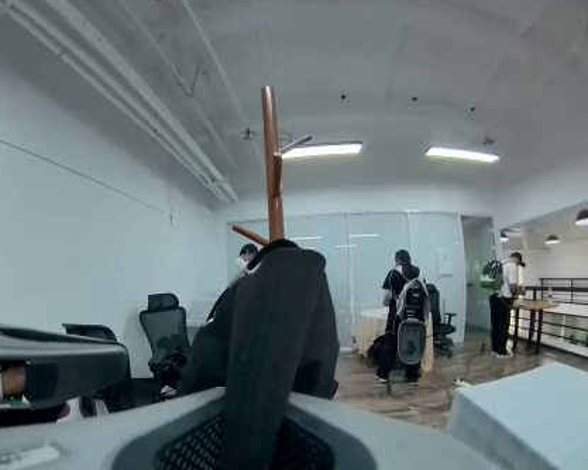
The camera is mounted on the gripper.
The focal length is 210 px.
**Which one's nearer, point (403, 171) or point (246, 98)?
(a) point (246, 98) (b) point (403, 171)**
(a)

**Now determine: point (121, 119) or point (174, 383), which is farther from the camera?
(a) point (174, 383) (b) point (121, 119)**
(b)

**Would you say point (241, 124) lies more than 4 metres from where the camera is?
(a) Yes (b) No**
(b)

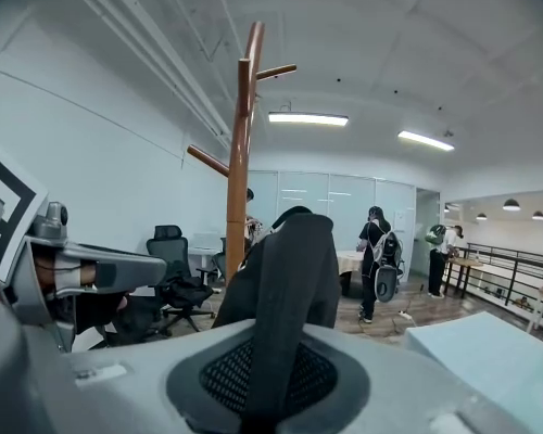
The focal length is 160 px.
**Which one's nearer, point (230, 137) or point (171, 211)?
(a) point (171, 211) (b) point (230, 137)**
(a)

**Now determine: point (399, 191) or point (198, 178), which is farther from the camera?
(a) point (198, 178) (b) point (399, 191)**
(b)

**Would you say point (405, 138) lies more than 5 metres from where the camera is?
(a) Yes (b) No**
(b)

